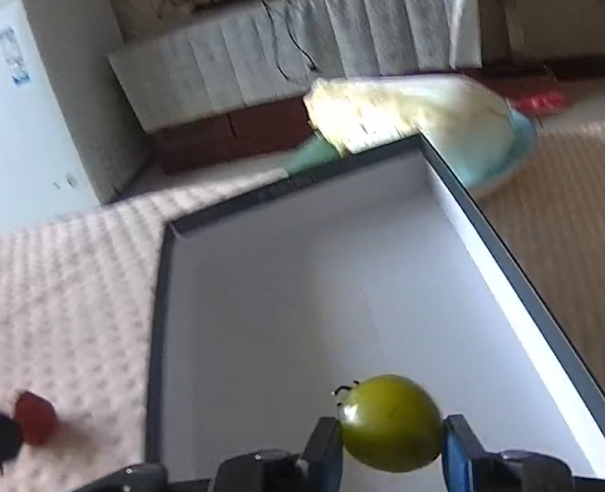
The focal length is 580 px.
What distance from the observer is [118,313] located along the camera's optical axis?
17.05 inches

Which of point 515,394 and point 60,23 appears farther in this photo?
point 60,23

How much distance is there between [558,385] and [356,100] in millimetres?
305

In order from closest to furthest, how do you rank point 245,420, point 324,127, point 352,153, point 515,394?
point 515,394 < point 245,420 < point 352,153 < point 324,127

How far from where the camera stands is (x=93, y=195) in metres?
1.913

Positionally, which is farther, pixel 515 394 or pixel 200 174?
pixel 200 174

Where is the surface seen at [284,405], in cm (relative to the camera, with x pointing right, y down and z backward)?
(-1.0, 7.4, -26.8)

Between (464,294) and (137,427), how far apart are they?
197mm

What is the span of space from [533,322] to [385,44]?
1.561 meters

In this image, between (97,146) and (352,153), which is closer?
(352,153)

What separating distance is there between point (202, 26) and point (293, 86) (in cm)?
35.4

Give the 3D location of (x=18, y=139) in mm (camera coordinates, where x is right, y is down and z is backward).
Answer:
(-995, -377, -1842)

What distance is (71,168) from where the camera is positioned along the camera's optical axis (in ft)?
6.146

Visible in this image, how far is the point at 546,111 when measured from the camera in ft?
5.511

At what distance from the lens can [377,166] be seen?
14.22 inches

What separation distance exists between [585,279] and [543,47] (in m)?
1.870

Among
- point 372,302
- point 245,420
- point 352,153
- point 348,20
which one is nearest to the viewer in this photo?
point 245,420

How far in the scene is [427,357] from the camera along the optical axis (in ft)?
0.872

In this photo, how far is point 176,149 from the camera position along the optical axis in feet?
6.645

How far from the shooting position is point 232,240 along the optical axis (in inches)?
14.48

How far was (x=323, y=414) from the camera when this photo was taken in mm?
258

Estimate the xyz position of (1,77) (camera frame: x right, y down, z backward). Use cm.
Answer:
(-102.0, -56.9, -172.0)
